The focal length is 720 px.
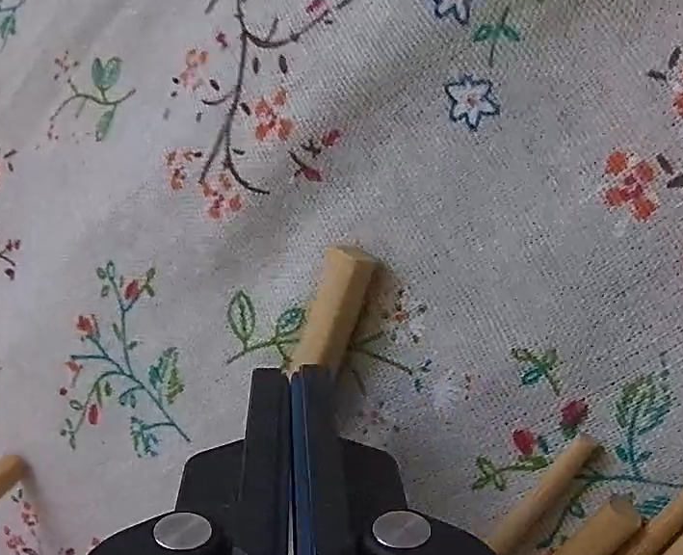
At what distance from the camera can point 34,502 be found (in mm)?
188

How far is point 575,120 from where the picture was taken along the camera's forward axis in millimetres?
109

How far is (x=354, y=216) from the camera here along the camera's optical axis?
0.13 metres

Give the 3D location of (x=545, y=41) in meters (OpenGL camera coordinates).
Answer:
(0.034, 0.037, -0.109)

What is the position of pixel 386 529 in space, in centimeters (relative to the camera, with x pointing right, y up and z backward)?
(0.5, -2.6, -7.0)

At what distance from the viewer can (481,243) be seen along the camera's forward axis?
0.391ft

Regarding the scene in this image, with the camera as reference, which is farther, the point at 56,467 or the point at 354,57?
the point at 56,467

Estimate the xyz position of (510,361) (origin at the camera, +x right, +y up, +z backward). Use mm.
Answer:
(28, -14, -117)

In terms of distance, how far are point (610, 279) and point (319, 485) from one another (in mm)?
58

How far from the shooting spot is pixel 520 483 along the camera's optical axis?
0.390 feet

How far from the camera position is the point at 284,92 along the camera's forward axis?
135 millimetres

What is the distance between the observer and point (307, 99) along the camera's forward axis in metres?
0.13

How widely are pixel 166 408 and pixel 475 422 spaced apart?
0.07m

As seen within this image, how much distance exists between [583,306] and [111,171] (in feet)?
0.37

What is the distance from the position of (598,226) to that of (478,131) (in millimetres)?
26

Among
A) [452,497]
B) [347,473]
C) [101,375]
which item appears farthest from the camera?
[101,375]

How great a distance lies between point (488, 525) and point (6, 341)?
5.59 inches

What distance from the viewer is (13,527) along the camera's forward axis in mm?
196

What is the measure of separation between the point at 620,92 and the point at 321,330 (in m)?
0.07

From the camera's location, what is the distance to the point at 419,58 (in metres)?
0.12

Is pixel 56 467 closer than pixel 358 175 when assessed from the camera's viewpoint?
No

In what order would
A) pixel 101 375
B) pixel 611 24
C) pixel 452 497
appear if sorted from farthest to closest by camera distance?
pixel 101 375
pixel 452 497
pixel 611 24

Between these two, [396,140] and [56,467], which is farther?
[56,467]
